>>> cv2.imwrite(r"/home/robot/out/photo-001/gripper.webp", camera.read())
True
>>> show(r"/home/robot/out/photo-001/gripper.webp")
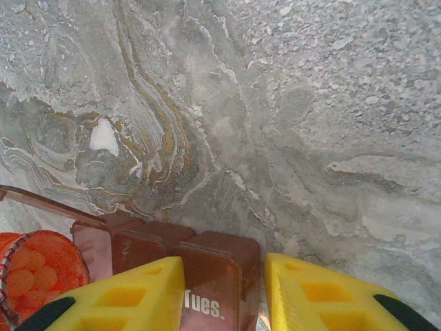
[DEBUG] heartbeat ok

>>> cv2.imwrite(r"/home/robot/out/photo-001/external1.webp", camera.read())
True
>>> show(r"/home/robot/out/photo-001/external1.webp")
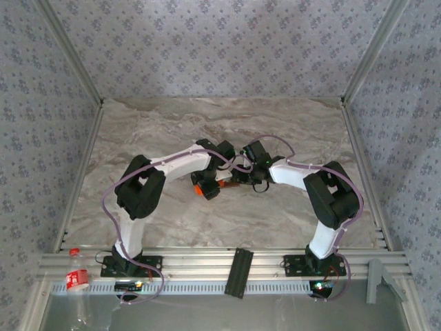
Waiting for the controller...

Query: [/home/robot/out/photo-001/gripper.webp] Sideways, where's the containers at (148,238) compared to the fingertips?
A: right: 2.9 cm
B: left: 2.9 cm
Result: B
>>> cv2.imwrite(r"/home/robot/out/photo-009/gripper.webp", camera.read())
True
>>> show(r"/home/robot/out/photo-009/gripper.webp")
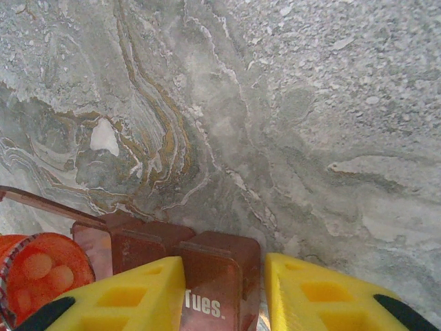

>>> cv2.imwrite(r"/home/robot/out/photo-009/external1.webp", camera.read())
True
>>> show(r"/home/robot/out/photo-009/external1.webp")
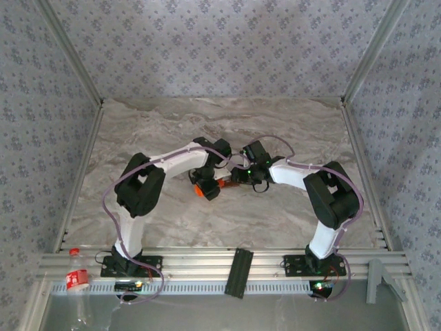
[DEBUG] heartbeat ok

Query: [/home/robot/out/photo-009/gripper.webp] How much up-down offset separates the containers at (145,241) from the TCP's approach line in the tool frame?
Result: Up: 0.3 cm.
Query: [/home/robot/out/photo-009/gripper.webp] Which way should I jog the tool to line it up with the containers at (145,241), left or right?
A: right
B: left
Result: B
